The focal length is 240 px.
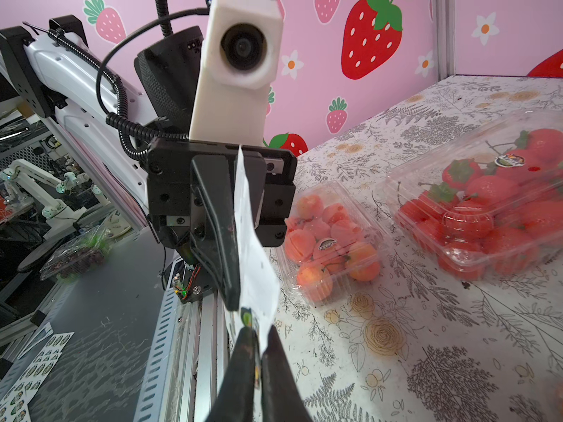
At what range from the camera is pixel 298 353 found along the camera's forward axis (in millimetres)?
285

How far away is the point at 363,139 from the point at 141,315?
2.054 ft

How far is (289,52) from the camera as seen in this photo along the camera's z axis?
0.632 metres

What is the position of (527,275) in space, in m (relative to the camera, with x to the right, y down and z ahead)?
(0.247, 0.061, 0.270)

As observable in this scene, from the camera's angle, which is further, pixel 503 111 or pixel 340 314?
pixel 503 111

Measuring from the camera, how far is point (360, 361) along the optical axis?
259 millimetres

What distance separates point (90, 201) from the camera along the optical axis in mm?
1124

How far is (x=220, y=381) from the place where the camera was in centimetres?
29.1

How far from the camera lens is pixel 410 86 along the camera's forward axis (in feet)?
2.508

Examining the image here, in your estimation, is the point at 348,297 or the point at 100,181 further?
the point at 100,181

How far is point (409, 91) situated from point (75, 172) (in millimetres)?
1434

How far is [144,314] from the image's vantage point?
0.426 metres

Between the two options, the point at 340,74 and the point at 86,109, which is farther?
the point at 340,74

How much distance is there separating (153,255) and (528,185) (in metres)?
0.664

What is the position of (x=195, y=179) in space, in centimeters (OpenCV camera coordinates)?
(-5.4, -1.8, 14.2)

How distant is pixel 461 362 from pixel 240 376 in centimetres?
25.3

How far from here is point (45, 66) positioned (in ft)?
0.891
